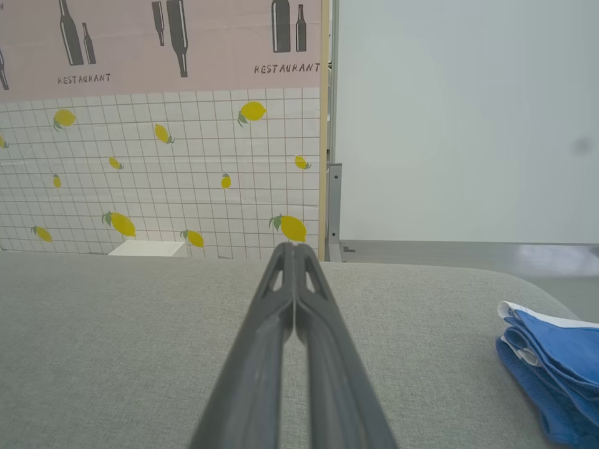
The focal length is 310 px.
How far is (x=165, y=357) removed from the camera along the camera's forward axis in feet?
0.969

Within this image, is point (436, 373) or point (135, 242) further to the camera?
point (135, 242)

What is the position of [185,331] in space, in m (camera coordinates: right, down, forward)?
(-0.123, 0.116, 0.327)

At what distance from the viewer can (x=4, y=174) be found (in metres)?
1.001

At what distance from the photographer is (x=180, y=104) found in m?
0.868

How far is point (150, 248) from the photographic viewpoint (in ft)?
3.328

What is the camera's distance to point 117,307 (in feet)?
1.196

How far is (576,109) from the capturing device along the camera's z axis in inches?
37.48

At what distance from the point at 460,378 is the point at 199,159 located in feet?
2.822

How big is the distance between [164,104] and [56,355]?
0.769m

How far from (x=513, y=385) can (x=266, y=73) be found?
2.700 feet

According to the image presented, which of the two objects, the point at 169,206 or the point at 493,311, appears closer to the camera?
the point at 493,311

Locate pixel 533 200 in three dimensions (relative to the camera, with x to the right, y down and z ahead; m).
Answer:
(0.788, -0.081, 1.068)

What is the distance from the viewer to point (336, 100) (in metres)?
0.978

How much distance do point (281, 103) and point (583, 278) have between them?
1.169 meters

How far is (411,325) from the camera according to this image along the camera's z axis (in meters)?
0.339

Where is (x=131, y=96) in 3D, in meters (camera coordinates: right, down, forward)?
(-0.490, -0.376, 0.868)

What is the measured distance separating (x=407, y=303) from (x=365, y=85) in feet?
2.582

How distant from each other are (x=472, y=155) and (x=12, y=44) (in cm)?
145.0

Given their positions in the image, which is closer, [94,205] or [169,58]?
[169,58]

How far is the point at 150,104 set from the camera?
0.874 metres

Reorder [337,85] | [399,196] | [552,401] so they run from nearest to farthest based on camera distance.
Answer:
[552,401] → [337,85] → [399,196]

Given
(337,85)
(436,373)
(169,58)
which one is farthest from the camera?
(337,85)
